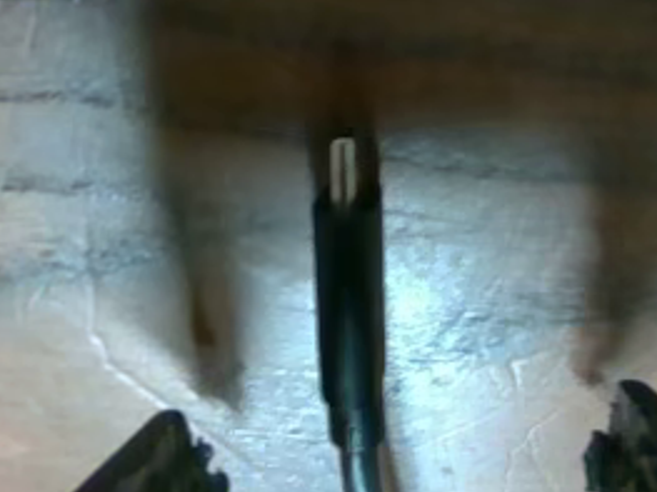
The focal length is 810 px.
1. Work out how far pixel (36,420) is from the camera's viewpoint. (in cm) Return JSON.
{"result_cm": 11.2}
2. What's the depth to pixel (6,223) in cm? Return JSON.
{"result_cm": 9.6}
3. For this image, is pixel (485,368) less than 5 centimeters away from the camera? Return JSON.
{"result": false}
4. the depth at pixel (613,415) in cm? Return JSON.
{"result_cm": 10.6}
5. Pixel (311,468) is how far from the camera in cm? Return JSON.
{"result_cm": 11.5}
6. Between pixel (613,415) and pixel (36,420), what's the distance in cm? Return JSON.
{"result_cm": 7.6}
